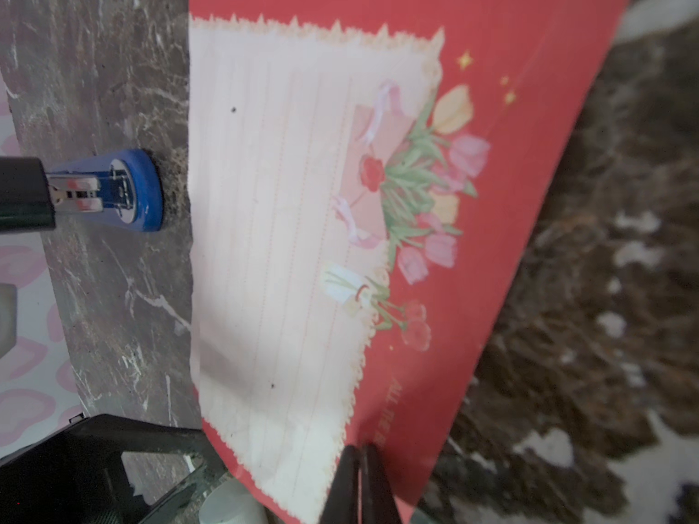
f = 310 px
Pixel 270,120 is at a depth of 9 cm.
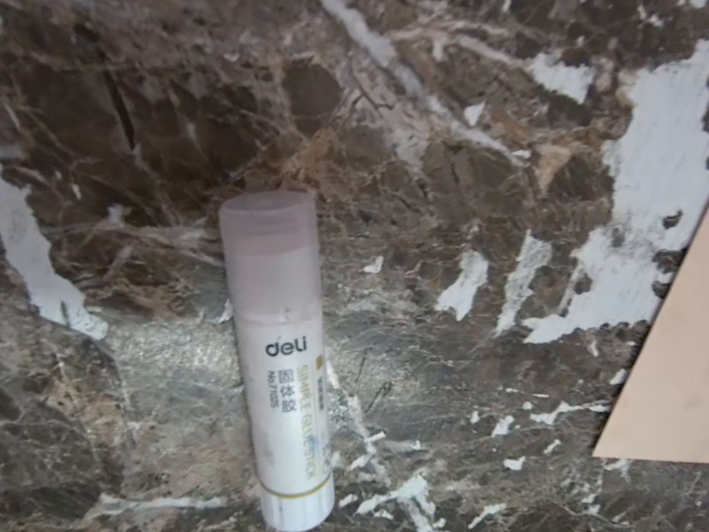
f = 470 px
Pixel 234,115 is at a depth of 13 cm.
